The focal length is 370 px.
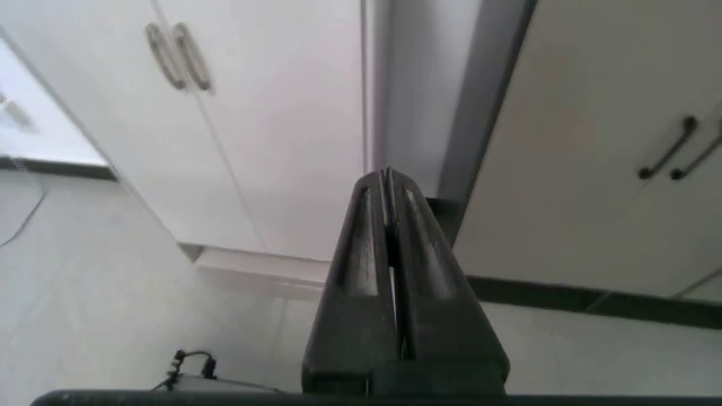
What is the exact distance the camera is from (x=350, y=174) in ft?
2.486

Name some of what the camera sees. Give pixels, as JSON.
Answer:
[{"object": "side cabinet", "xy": [570, 135]}]
